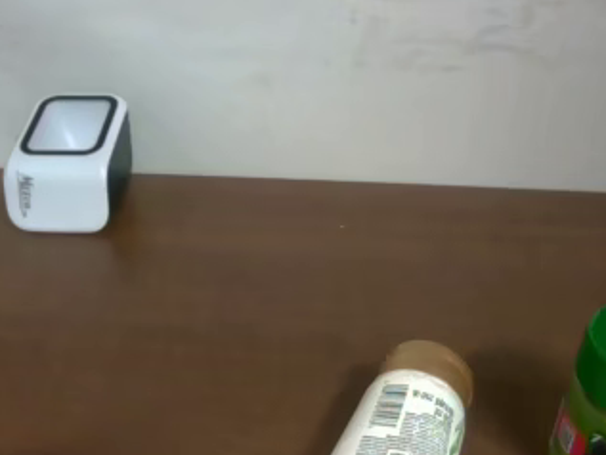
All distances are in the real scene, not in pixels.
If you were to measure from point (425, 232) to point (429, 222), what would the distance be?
0.018m

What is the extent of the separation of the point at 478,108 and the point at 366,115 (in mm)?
103

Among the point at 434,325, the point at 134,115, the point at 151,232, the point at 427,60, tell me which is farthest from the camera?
the point at 134,115

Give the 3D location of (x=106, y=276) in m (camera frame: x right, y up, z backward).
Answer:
(-0.150, -0.037, -0.464)

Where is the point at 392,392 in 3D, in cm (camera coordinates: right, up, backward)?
(4.2, -7.8, -29.3)

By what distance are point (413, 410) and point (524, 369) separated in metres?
0.131

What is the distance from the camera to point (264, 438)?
0.326 m

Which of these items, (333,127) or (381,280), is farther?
(333,127)

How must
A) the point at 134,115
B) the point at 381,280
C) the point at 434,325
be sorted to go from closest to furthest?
the point at 434,325 < the point at 381,280 < the point at 134,115

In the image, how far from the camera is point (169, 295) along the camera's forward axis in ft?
1.458

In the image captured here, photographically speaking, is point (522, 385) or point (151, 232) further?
point (151, 232)

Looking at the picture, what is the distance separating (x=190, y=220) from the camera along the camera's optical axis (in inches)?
21.60

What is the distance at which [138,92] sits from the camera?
1.983ft

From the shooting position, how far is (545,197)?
1.996ft

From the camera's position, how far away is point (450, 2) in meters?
0.550

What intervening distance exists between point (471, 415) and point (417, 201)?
0.917ft

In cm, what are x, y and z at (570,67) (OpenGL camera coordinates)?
(23.5, 14.1, -56.8)

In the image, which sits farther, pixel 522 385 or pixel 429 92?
pixel 429 92

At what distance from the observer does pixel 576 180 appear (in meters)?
0.617

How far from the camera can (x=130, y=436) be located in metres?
0.324

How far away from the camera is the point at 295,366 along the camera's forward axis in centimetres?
37.9

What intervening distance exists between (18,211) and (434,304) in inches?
13.69

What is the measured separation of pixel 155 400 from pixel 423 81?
1.259 feet
